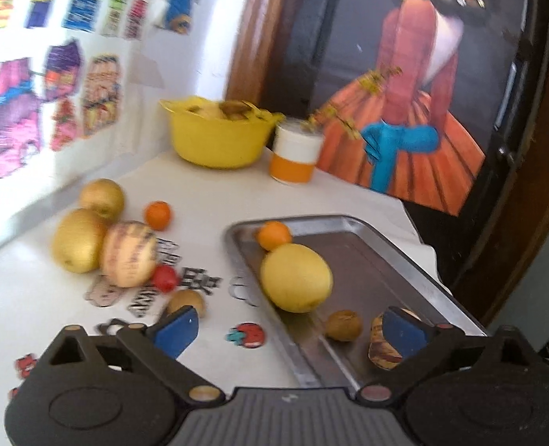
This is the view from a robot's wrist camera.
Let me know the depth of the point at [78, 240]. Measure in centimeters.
19.9 cm
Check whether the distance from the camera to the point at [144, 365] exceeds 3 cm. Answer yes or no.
yes
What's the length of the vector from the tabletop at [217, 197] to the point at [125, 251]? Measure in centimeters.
21.4 cm
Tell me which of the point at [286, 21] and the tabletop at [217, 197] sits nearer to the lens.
the tabletop at [217, 197]
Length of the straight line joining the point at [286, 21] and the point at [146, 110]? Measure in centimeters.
50.2 cm
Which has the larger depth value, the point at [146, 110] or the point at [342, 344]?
the point at [146, 110]
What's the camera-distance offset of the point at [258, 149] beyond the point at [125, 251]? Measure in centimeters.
29.5 cm
